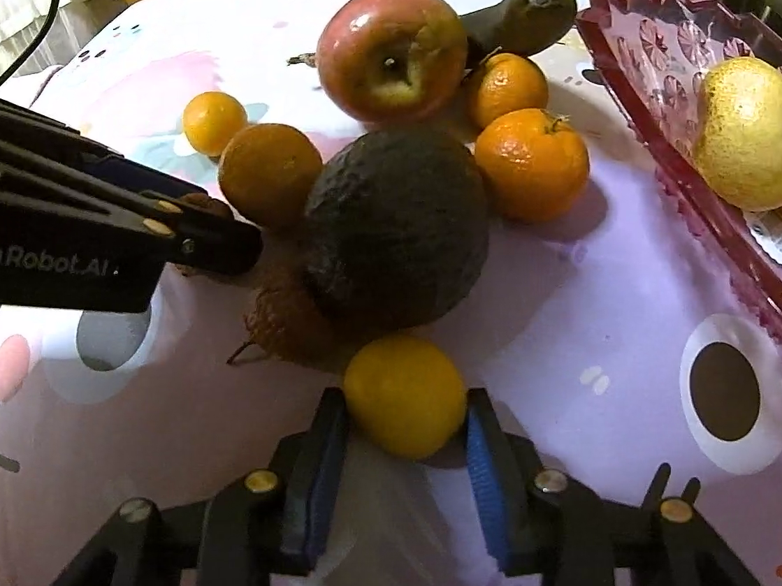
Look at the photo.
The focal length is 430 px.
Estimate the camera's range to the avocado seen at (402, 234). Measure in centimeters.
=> 10.2
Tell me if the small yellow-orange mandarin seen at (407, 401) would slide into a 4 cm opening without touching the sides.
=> Yep.
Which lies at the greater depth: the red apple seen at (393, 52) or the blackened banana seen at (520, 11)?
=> red apple
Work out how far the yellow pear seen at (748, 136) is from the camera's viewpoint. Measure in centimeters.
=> 12.5
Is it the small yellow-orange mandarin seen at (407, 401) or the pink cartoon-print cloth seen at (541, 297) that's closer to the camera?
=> small yellow-orange mandarin
